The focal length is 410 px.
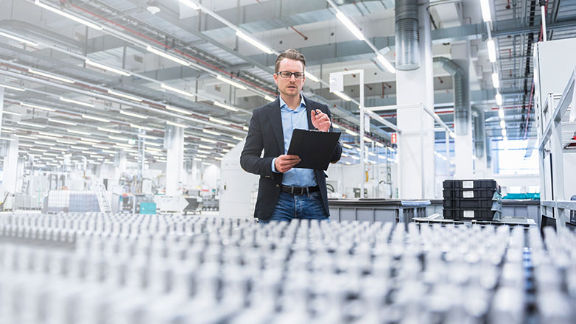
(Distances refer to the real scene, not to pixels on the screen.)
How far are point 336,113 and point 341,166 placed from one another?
37.1ft

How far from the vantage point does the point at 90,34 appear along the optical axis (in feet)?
35.3

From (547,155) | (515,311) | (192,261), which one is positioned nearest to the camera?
(515,311)

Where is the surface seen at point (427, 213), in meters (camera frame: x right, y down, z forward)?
(2.35, 0.86, 6.91)

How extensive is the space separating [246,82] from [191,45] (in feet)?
7.70

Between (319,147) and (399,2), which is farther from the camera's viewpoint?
(399,2)

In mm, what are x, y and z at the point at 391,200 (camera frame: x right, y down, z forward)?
(1148, 429, 4562)

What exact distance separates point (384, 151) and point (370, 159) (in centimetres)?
235

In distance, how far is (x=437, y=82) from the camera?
49.2 ft

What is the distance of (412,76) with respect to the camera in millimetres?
7609

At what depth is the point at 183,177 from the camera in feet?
103

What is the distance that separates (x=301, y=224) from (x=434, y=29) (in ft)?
32.0

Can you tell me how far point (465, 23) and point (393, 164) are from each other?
1388cm

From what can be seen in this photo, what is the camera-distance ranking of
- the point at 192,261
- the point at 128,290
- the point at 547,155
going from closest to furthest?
the point at 128,290 → the point at 192,261 → the point at 547,155

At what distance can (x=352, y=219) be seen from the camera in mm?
4723

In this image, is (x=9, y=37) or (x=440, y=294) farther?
(x=9, y=37)

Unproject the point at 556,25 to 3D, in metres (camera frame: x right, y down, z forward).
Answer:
(5.37, -2.73, 8.23)

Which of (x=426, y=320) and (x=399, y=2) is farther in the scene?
(x=399, y=2)

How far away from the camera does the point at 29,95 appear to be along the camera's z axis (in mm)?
13438

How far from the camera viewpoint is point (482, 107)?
16.5 metres

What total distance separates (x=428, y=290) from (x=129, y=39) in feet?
30.2

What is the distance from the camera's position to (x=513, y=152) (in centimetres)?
2231

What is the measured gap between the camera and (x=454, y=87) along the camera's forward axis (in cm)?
1165
